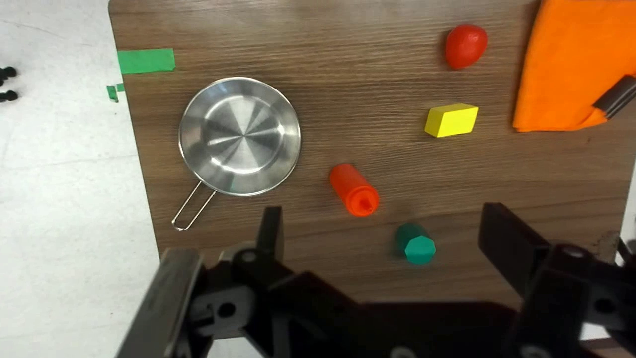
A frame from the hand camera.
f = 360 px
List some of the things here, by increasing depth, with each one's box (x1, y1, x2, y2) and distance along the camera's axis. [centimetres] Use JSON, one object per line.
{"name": "orange bottle", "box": [329, 164, 379, 217], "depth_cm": 39.1}
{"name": "red toy tomato", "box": [446, 24, 487, 69], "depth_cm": 40.1}
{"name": "green hexagonal block", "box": [395, 223, 436, 265], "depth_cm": 41.8}
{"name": "yellow block", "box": [424, 103, 479, 138], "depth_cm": 42.1}
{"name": "silver metal pan", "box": [171, 77, 301, 231], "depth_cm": 43.6}
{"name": "orange cloth", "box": [513, 0, 636, 132], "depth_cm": 43.9}

